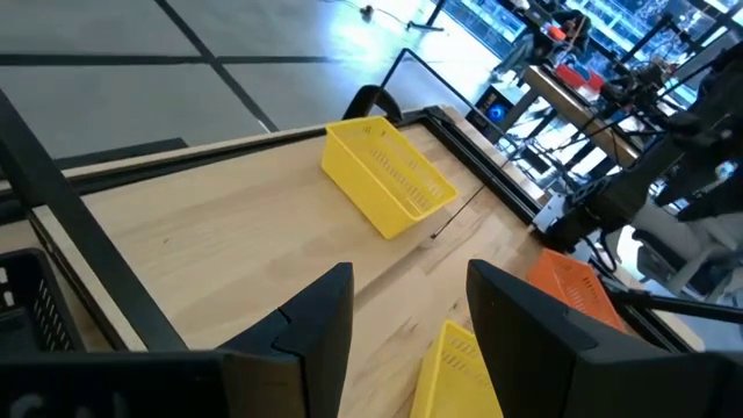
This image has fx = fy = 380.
Q1. Would getting the black basket @ (37, 325) to the yellow basket @ (383, 196) involve moving it closer to the camera or farther from the camera?
A1. farther

Q2. The camera is staying still. Which way should the black basket @ (37, 325) move so it's centred from side to side in the photo?
A2. right

Q3. To reach the yellow basket @ (383, 196), which way would the black basket @ (37, 325) need to slide across the image, right or left?
A3. right

Q4. The yellow basket @ (383, 196) won't move. To reach it, does the black basket @ (37, 325) go up or down in the image?
A4. up

